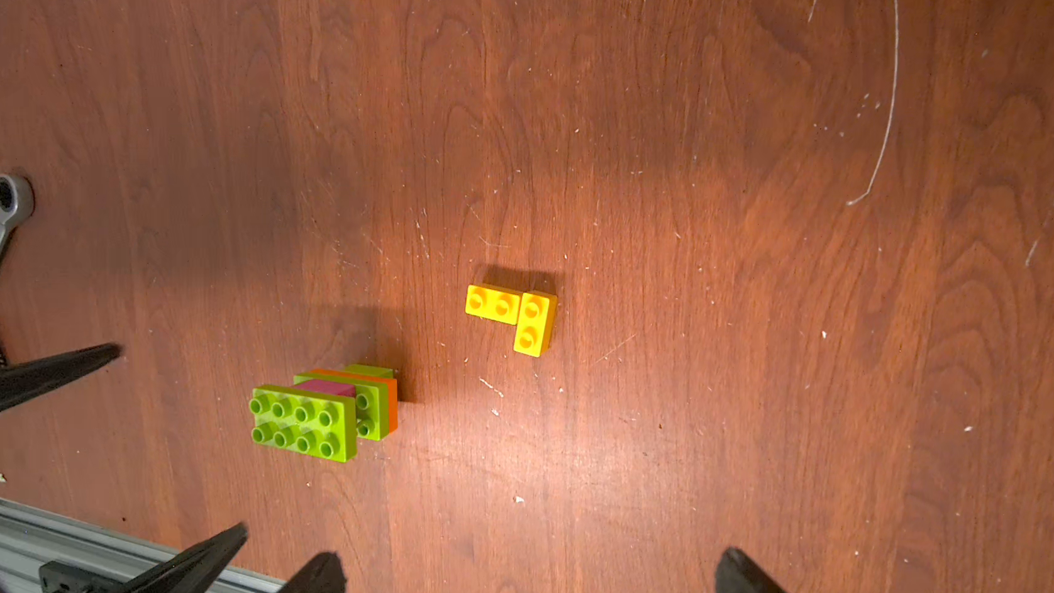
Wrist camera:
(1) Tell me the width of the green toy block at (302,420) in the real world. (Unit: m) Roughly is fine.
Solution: 0.04 m
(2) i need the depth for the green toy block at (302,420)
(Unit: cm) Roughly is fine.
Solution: 25 cm
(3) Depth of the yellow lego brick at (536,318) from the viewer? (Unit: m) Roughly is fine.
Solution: 0.23 m
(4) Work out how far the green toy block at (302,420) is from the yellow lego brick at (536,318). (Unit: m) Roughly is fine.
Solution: 0.15 m
